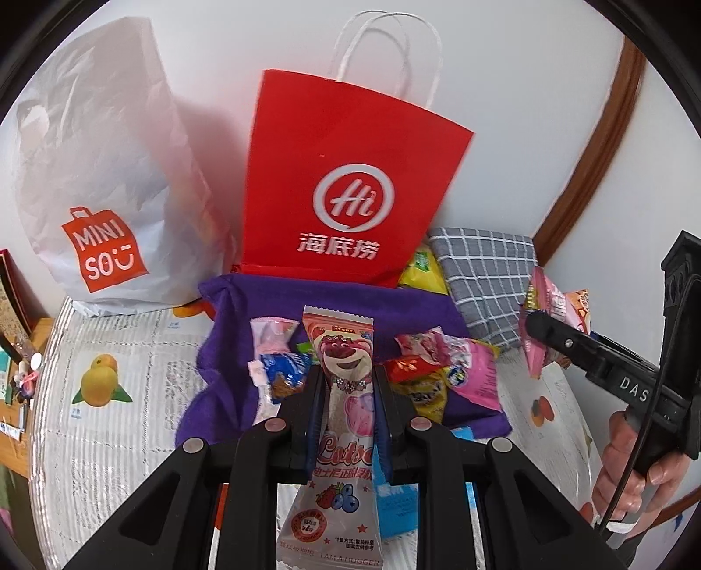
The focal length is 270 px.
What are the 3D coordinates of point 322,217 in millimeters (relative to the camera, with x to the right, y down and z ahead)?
(-24, -93, 276)

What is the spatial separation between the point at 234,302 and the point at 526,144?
56.8cm

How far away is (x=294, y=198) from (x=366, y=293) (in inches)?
6.42

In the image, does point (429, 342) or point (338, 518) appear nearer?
point (338, 518)

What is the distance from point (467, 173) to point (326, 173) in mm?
299

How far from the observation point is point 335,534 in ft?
0.215

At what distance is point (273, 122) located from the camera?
18.6 centimetres

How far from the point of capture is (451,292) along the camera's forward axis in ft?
1.307

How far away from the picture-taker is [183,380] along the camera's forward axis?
0.235 m

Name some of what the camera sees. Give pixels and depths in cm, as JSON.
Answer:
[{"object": "slim pink bear-printed snack packet", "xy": [341, 363], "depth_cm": 10.9}]

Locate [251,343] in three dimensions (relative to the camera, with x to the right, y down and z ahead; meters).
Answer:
(-0.106, 0.043, 0.291)

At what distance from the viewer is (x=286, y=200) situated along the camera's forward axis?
252 millimetres

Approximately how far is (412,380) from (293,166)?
0.787ft

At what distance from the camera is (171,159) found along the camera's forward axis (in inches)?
6.78

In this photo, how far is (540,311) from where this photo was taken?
148 mm

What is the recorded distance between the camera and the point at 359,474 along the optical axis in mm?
81

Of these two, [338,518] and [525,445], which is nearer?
[338,518]

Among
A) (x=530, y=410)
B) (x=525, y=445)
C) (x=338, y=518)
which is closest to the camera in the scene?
(x=338, y=518)
